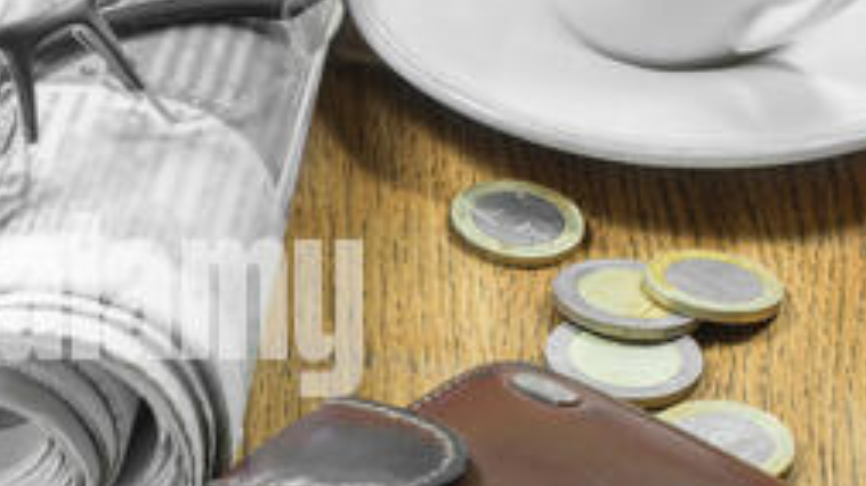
The gold colored coin at (713, 285) is how far from the camera? I need it in inches. Round it.
Estimated at 18 in.
Could you work out the distance between the coin at (628, 364) and the gold colored coin at (713, 285)? I need it in inches. Round it.
Roughly 1 in.
Let me know the length of the gold colored coin at (713, 285). I need it in inches. Round it.
It comes to about 1 in.
